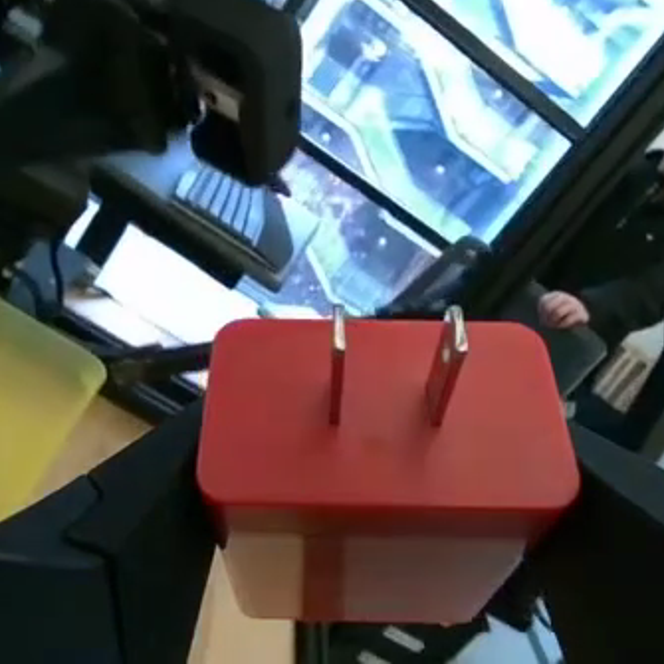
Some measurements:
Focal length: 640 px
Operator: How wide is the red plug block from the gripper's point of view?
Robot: 0.046 m
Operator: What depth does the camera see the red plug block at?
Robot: 0.079 m
